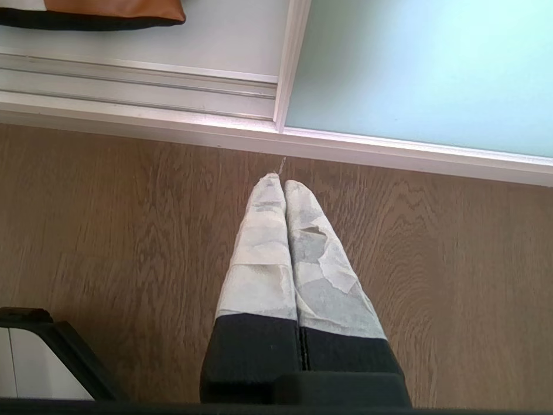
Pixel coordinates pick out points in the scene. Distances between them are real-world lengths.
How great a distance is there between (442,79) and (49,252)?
646mm

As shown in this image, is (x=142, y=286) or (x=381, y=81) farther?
(x=142, y=286)

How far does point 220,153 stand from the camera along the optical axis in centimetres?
67.9

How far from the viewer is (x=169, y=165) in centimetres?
66.6

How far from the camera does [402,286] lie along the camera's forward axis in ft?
2.146

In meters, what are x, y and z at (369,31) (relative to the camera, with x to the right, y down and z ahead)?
(0.094, -0.180, 0.394)

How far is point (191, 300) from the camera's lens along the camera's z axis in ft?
2.033

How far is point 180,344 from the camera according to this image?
60.4 centimetres

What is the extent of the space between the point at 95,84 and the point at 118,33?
0.096m

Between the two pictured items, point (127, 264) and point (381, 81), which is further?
point (127, 264)

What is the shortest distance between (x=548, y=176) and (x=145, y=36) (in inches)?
28.84

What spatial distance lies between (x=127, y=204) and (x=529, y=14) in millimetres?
594

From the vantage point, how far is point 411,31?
1.279 feet

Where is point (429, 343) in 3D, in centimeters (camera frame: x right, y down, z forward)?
(25.2, 22.5, 64.0)

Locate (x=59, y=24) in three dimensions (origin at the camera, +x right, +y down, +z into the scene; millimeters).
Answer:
(-341, -287, 564)

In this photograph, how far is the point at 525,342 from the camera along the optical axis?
25.84 inches

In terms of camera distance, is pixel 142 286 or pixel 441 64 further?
pixel 142 286

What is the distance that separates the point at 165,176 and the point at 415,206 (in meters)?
0.446

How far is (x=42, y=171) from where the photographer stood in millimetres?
643

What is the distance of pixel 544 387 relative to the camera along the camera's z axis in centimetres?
64.7

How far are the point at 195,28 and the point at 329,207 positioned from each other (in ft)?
1.269
